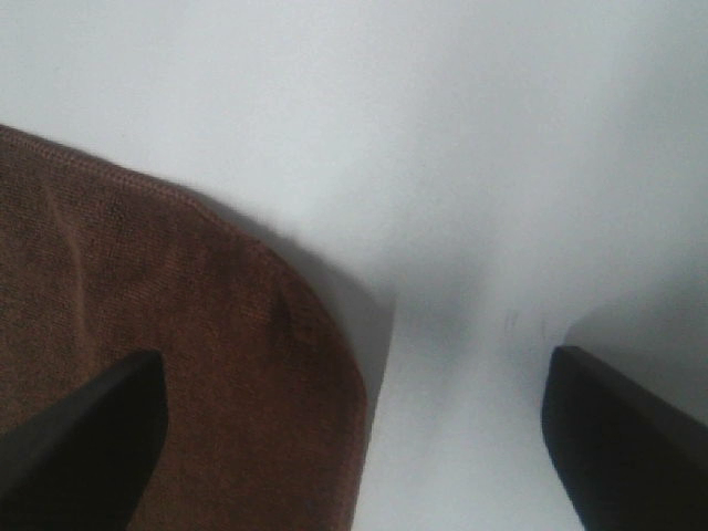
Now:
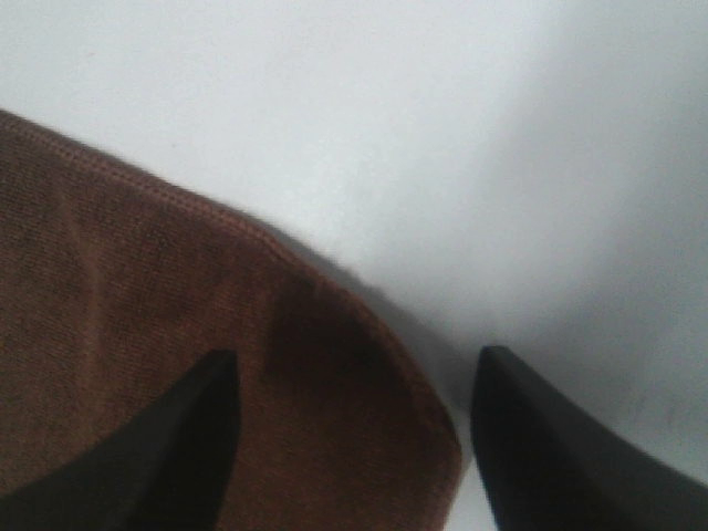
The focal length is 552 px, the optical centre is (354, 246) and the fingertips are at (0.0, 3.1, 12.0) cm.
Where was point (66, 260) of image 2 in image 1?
[57, 242]
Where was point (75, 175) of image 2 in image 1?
[53, 170]
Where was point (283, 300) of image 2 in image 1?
[217, 256]
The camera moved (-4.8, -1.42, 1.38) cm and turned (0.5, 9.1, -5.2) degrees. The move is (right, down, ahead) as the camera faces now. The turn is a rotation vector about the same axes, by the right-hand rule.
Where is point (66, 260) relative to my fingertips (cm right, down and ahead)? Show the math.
Match in image 1: (57, 242)
Lens distortion: small
With the camera's turn undone = (57, 242) rotated by (-0.5, -9.1, 5.2) degrees = (-66, 213)
Shift in x = -66 - 66 = -132 px
Pixels from centre = -66 - 354 = -420 px
Depth = (focal length * move right - pixels from centre * move ahead) / shift = (552 * (-4.8) - (-420) * 1.38) / (-132) = (-2649.6 - (-579.6)) / (-132) = -2070 / (-132) = 15.7 cm
Right of the camera = (x - centre x) * depth / focal length = (66 - 354) * 15.7 / 552 = -8.2 cm
Down from the camera = (y - centre y) * depth / focal length = (260 - 246) * 15.7 / 552 = 0.4 cm
Offset = (right, down, depth) - fingertips = (-8.2, 0.4, 15.7) - (0.0, 3.1, 12.0) = (-8.2, -2.7, 3.7) cm
Is that point where the fingertips would close? no
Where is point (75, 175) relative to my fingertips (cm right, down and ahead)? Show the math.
Match in image 1: (53, 170)
Lens distortion: small
With the camera's turn undone = (53, 170) rotated by (-0.5, -9.1, 5.2) degrees = (-63, 133)
Shift in x = -63 - 75 = -138 px
Pixels from centre = -63 - 354 = -417 px
Depth = (focal length * move right - pixels from centre * move ahead) / shift = (552 * (-4.8) - (-417) * 1.38) / (-138) = (-2649.6 - (-575.46)) / (-138) = -2074.14 / (-138) = 15.0 cm
Right of the camera = (x - centre x) * depth / focal length = (75 - 354) * 15.0 / 552 = -7.6 cm
Down from the camera = (y - centre y) * depth / focal length = (175 - 246) * 15.0 / 552 = -1.9 cm
Offset = (right, down, depth) - fingertips = (-7.6, -1.9, 15.0) - (0.0, 3.1, 12.0) = (-7.6, -5.0, 3.0) cm
Is that point where the fingertips would close? no
